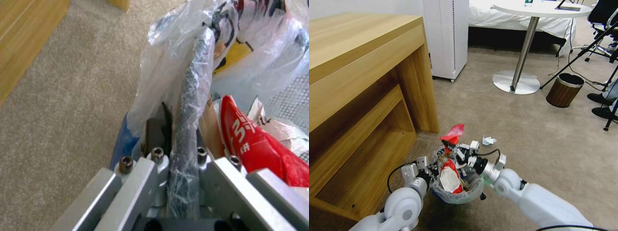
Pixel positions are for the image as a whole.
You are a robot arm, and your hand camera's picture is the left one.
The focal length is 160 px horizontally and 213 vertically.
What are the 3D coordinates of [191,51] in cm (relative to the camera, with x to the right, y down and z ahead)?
(2.6, -3.4, 10.9)

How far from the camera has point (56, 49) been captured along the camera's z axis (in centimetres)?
41.3

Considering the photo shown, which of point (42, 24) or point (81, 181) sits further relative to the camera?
point (42, 24)

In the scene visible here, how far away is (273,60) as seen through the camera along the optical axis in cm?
16.0

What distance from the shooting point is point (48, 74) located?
1.268 ft

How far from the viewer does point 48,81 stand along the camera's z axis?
38.2 centimetres

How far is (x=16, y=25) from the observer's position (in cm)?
32.6

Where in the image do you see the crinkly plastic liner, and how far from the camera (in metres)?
(167, 64), 0.127 metres

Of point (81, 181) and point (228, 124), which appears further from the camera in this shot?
point (81, 181)

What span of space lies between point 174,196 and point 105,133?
1.050ft

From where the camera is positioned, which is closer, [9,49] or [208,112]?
[208,112]

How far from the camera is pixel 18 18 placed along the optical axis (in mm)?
328

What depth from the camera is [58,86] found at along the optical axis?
38.5 centimetres

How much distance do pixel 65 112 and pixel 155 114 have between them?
313 mm

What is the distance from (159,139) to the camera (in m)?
0.108

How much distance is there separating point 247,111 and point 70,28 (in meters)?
0.473

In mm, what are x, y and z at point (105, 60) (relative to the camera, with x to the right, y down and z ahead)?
(-138, -121, 446)

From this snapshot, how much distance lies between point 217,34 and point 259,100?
115mm
